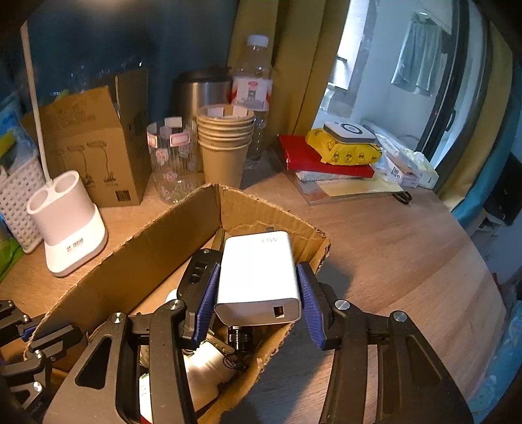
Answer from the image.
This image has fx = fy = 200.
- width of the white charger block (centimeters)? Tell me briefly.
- 4.3 cm or so.
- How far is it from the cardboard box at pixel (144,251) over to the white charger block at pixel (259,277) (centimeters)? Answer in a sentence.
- It's about 10.6 cm.
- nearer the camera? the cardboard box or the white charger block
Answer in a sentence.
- The nearer one is the white charger block.
